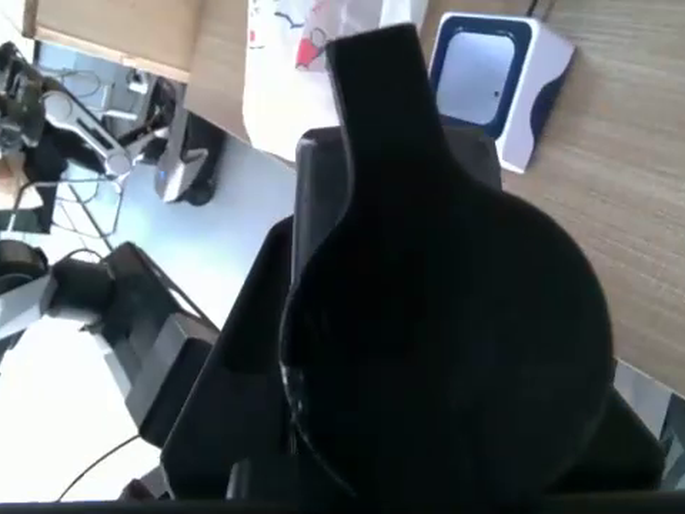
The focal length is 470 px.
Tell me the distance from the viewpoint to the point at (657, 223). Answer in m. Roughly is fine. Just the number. 0.34
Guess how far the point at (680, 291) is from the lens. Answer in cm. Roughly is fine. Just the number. 33
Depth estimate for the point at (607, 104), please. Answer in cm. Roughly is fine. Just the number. 36
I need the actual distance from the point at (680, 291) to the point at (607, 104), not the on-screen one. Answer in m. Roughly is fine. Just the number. 0.15
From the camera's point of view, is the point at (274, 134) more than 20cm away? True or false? true
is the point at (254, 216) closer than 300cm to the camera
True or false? true
